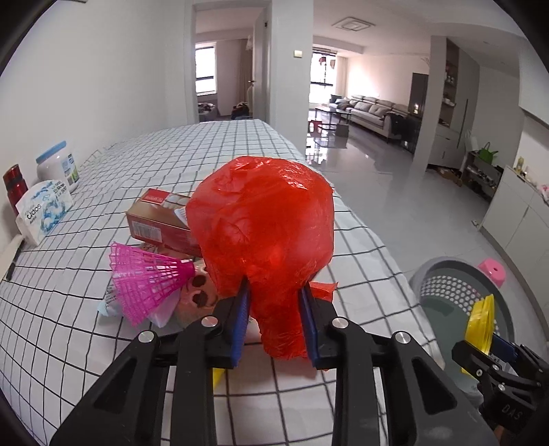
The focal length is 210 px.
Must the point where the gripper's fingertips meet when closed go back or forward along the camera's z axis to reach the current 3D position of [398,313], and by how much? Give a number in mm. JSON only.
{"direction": "forward", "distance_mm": 52}

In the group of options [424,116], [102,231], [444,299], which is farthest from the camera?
[424,116]

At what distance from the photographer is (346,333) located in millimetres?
68

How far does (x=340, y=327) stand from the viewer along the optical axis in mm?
72

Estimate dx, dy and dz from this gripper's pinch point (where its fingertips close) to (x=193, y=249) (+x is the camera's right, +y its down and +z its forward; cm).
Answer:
(-8.3, -1.5, 7.2)

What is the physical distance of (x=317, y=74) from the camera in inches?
201.68

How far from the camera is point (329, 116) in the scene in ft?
15.178

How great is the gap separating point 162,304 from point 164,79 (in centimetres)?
226.9

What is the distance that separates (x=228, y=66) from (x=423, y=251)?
5943mm

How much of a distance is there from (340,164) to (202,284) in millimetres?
2658

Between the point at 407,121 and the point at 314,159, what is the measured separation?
8.887ft

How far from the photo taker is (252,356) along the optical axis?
15.5 cm

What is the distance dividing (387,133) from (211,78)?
474.8cm

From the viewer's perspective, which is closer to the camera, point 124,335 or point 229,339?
point 229,339

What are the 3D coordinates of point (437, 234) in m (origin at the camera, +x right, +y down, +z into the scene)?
(1.453, 0.042, 1.469)

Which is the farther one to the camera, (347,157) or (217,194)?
(347,157)

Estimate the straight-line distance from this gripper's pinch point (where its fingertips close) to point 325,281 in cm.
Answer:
10.7

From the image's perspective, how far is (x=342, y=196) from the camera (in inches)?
73.04

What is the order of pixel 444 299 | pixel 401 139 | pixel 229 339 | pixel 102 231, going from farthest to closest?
pixel 401 139 → pixel 444 299 → pixel 102 231 → pixel 229 339

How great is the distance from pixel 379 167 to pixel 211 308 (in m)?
2.949

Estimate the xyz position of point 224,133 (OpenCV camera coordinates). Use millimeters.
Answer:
(-189, -358, 714)

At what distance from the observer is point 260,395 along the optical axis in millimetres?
127

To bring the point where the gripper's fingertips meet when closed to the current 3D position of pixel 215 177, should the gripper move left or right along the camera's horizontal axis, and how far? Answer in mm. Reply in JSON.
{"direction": "left", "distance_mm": 33}

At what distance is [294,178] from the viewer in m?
0.106

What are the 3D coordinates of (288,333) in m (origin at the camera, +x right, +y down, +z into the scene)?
(0.008, 0.062, 0.115)

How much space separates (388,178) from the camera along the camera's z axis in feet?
7.484
